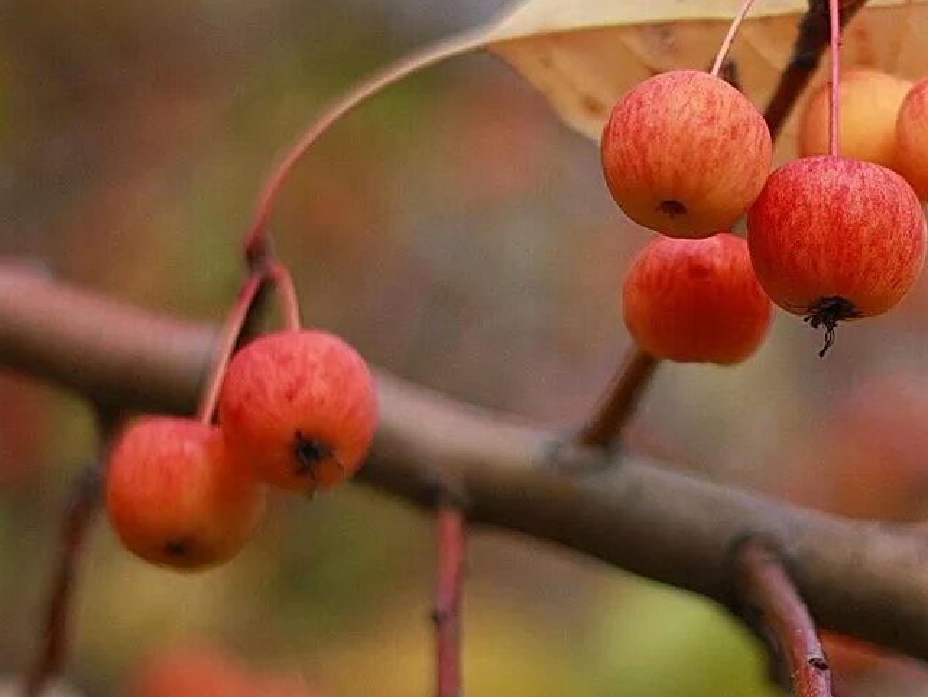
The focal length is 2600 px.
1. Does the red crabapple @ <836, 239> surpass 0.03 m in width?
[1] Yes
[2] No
2
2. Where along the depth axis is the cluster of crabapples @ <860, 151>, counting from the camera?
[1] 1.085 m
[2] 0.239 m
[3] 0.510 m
2
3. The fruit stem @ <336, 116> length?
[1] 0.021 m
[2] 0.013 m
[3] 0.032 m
3
